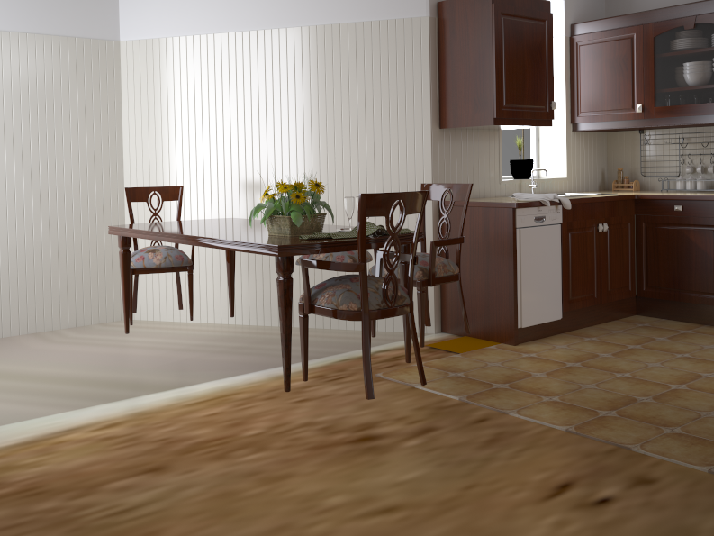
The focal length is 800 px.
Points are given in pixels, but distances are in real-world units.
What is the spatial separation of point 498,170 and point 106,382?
9.09ft

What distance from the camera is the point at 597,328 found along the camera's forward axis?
16.4 feet

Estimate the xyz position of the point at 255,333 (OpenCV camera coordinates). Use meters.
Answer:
(-0.64, 0.41, 5.10)

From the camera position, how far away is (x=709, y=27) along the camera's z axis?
484 centimetres

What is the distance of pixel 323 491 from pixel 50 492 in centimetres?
90

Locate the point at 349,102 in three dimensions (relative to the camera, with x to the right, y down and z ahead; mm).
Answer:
(-46, -1046, 4957)

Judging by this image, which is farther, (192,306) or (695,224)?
(695,224)

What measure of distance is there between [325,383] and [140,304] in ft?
7.23

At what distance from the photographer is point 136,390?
387 cm

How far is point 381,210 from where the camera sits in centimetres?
287

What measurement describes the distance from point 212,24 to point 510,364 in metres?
2.94

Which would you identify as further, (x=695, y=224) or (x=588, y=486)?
(x=695, y=224)

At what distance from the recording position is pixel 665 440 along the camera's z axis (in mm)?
3008

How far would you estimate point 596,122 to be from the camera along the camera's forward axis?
219 inches

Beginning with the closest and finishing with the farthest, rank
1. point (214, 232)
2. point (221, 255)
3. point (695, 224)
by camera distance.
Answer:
point (214, 232)
point (695, 224)
point (221, 255)

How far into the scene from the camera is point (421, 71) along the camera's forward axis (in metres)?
4.79

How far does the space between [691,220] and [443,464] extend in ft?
9.63

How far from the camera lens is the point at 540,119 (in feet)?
15.7

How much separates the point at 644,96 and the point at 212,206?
2986mm

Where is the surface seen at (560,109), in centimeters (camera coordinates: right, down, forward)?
(148, -115, 568)

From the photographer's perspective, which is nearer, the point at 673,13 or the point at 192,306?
the point at 192,306

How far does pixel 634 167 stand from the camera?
5.86 meters

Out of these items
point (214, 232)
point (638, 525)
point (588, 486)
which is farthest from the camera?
point (214, 232)
